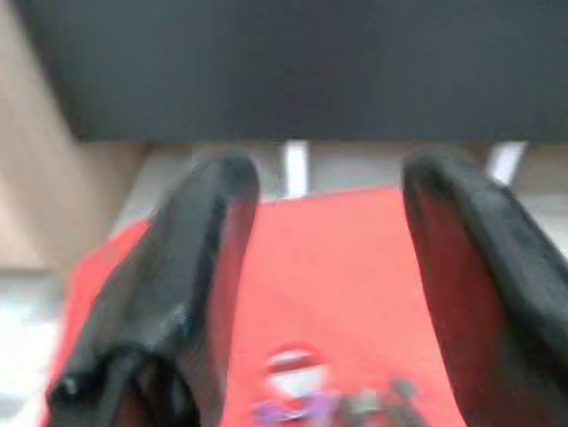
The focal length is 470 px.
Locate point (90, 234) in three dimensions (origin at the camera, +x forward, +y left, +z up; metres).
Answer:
(0.839, 0.345, -0.036)

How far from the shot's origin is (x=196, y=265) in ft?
0.204

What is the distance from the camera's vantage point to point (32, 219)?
26.73 inches

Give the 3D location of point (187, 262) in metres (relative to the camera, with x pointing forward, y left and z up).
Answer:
(0.062, 0.013, -0.006)

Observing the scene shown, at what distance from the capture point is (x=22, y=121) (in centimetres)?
63.5

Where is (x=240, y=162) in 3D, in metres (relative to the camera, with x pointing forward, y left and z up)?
(0.090, 0.008, 0.010)

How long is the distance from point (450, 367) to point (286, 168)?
742 mm

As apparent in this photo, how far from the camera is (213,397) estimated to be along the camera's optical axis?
0.234 ft

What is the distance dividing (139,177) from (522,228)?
3.253 ft

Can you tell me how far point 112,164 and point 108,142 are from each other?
0.441 ft

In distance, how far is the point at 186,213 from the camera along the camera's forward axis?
0.069 m

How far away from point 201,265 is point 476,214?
0.131 ft

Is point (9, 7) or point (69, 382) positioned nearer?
point (69, 382)

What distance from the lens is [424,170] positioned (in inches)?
3.41

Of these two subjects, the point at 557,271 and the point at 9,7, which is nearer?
the point at 557,271

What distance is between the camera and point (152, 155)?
1.035m

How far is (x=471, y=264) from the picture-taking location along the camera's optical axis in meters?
0.066

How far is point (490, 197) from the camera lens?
2.74 inches

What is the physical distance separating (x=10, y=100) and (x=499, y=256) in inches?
27.10
